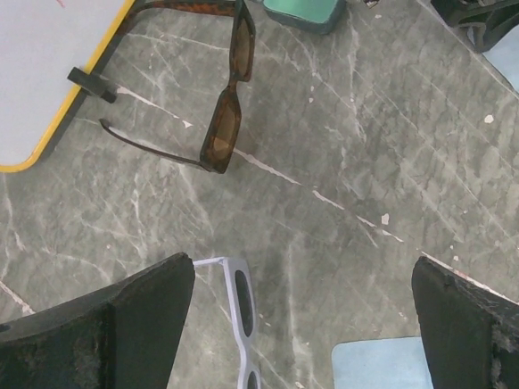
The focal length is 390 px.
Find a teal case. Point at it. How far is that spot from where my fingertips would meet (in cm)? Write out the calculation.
Where the fingertips would meet: at (300, 261), depth ≈ 14.9 cm
Teal case: at (302, 18), depth ≈ 33.0 cm
Ahead = object depth − fingertip depth = 33.0 − 14.9 = 18.1 cm
Right of the fingertips ≈ -0.6 cm
Down from the fingertips ≈ -18.8 cm
Total distance = √(ahead² + right² + down²) = √(18.1² + (-0.6)² + (-18.8)²) = 26.1 cm
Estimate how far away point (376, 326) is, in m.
0.292
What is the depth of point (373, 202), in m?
0.308
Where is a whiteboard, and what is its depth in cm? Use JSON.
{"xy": [13, 42], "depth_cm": 32.3}
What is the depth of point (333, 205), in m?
0.314
